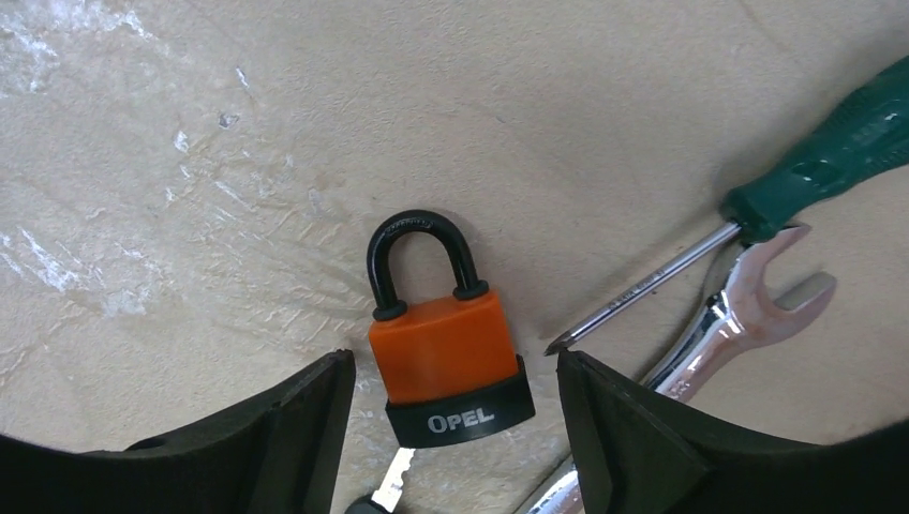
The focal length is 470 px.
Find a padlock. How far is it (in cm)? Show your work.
Location: (449, 363)
Edge pixels: (413, 210), (467, 441)
Apparent span = sqrt((467 - 413)^2 + (441 - 210)^2) = 237 px
True span: about 7.3 cm
Depth = focal length * true span / apparent span = 470 * 7.3 / 237 = 14.5 cm
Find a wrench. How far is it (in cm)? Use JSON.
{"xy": [743, 320], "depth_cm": 16.2}
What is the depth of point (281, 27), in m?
0.127
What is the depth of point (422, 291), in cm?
15.4
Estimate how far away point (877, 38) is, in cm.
14.6
